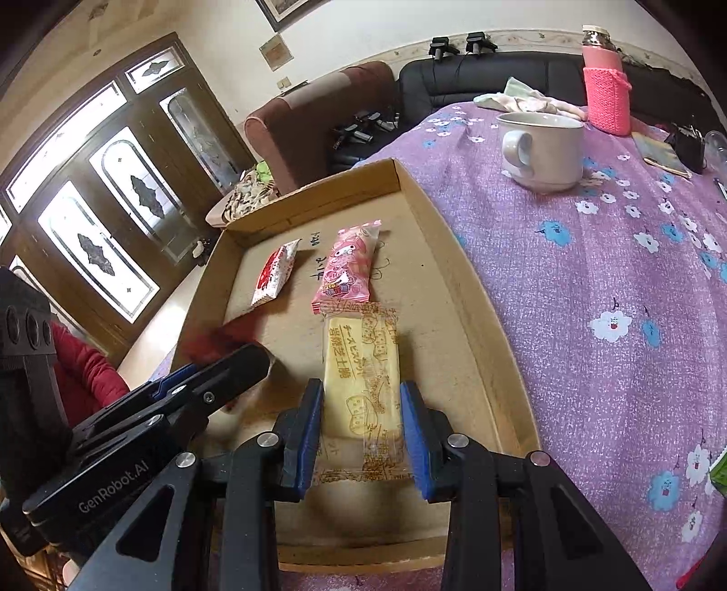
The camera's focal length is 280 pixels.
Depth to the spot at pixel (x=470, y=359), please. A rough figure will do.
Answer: About 14 cm.
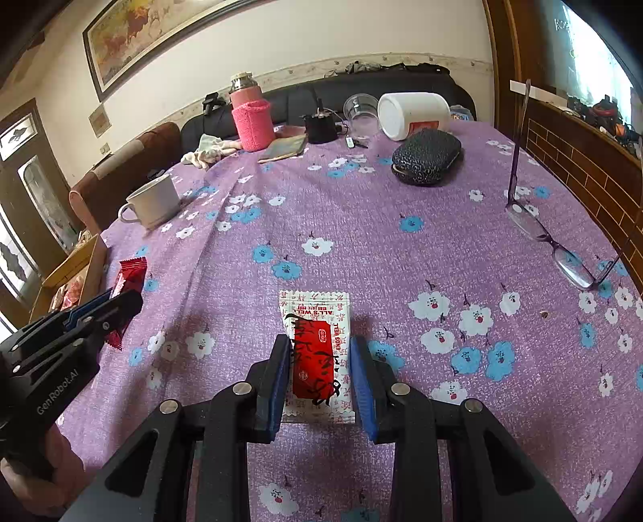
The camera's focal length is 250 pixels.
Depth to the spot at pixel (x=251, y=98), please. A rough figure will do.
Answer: About 40 cm.
